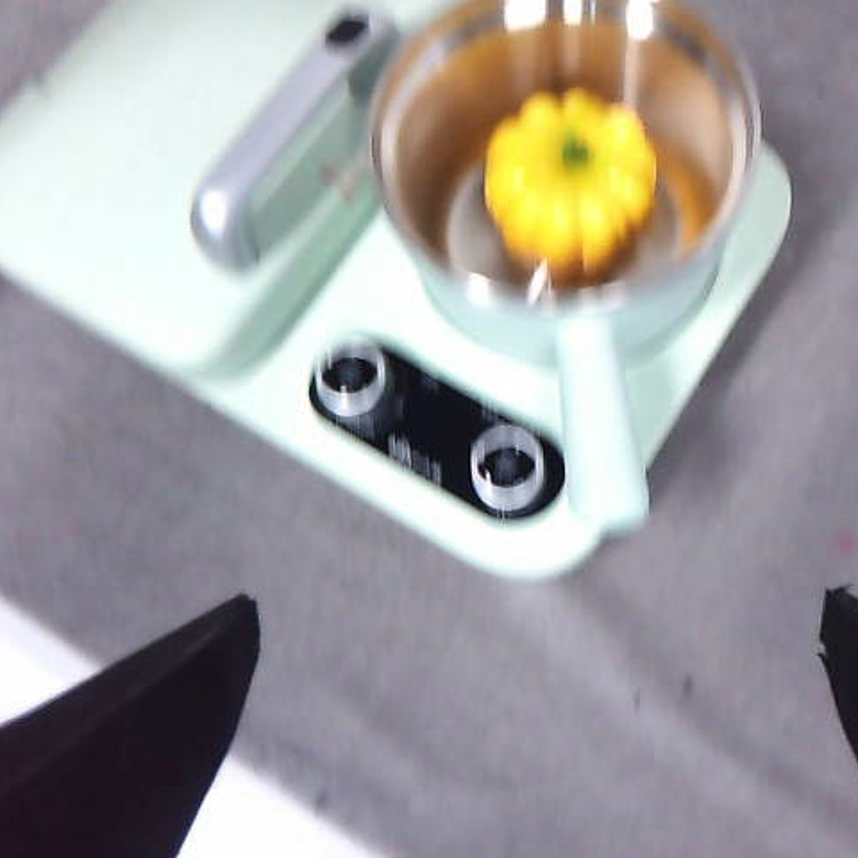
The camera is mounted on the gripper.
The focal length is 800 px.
Q: What is the current distance between the fingertips and the small steamer seen at (571, 177)? In centimetres, please. Round it. Format: JSON
A: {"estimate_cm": 27}
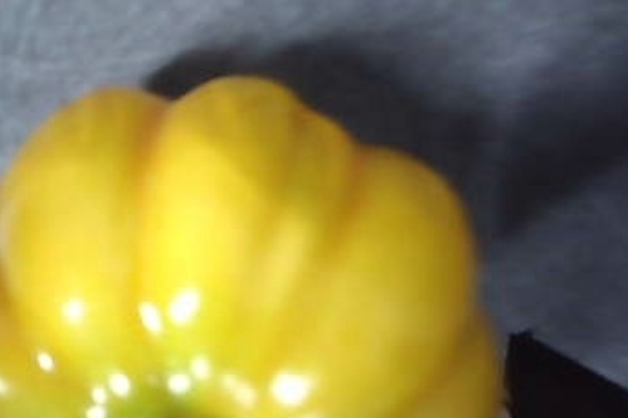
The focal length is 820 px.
Q: What is the current distance between the fingertips and the pumpkin seen at (193, 333)? In centimetres, please. Round it. Format: JSON
A: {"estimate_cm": 4}
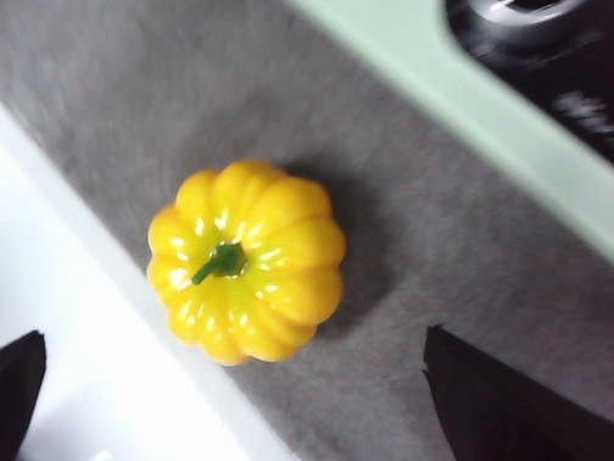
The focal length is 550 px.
Q: What is the current distance between the fingertips and the pumpkin seen at (247, 262)? In centimetres, please. Round it. Format: JSON
A: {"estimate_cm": 8}
